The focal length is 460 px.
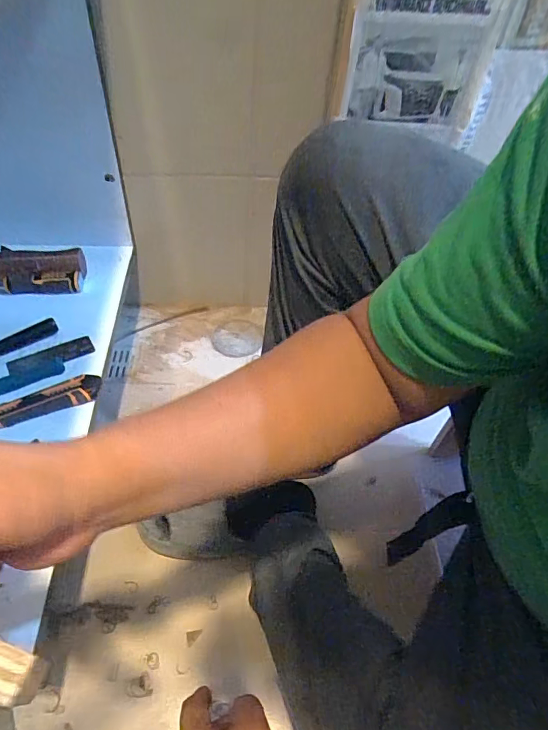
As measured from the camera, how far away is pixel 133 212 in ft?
2.957

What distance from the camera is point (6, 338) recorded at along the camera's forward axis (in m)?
0.707

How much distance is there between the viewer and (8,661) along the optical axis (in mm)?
154

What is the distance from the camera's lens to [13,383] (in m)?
0.661

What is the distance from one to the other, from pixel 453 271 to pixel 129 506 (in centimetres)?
21.2

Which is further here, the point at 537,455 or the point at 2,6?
the point at 2,6

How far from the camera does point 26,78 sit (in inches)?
29.07

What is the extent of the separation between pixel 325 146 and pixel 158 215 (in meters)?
0.523

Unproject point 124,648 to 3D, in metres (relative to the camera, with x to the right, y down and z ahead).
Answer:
(-0.211, 0.400, 0.563)

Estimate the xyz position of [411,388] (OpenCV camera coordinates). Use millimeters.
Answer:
(87, 20, 310)

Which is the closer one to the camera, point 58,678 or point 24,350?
point 58,678

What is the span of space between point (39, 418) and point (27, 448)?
47.5 centimetres

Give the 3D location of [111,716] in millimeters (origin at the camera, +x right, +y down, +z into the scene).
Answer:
(-212, 459, 507)

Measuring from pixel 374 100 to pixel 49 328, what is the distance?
0.564 meters

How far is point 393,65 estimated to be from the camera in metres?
0.629

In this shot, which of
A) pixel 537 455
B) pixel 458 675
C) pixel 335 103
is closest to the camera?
pixel 537 455

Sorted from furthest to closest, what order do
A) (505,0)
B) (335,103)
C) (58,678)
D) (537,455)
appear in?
(335,103)
(505,0)
(58,678)
(537,455)

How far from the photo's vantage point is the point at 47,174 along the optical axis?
34.98 inches

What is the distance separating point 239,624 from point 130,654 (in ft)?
0.521

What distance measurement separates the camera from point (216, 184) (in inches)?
34.03

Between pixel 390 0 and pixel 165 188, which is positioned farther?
pixel 165 188

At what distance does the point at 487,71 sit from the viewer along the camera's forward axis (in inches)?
24.80

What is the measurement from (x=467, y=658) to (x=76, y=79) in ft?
2.954
